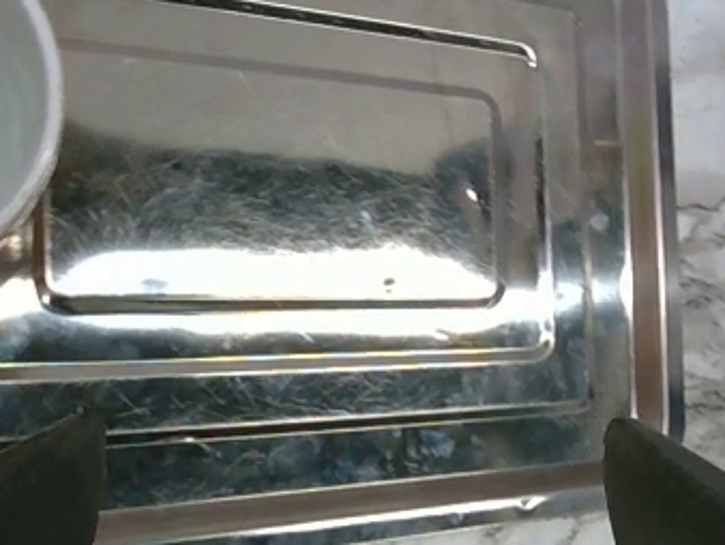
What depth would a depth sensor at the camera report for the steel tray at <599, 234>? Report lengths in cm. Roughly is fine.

It's roughly 37 cm from the lens.

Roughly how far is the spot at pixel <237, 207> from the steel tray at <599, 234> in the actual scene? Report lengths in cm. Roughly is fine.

About 16 cm.

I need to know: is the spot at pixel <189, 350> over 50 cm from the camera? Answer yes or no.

no

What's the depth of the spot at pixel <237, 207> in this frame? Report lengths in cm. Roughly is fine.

It's about 30 cm away.

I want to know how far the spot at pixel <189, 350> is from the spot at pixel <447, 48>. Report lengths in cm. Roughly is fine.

Around 16 cm, point to point.

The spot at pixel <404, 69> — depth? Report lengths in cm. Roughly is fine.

33 cm.

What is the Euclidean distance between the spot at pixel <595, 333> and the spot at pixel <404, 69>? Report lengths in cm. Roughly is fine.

Straight line: 14 cm.

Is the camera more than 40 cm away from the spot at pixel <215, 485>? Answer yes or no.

no

